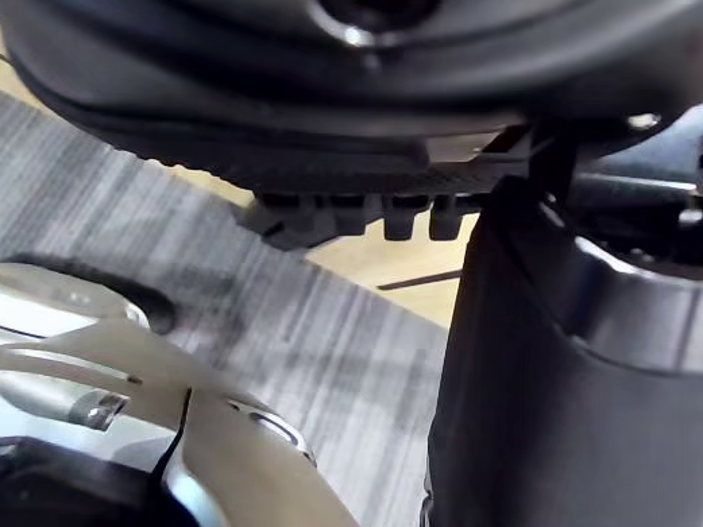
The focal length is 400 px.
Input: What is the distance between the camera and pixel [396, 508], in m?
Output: Roughly 0.744 m.
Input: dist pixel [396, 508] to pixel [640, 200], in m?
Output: I get 0.831 m.
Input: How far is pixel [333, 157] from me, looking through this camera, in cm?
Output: 6.5 cm or so.
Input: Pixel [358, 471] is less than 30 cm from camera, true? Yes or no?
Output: no
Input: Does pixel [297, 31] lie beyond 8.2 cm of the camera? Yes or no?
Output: no
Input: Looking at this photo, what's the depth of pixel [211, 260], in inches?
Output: 24.1 in or so.
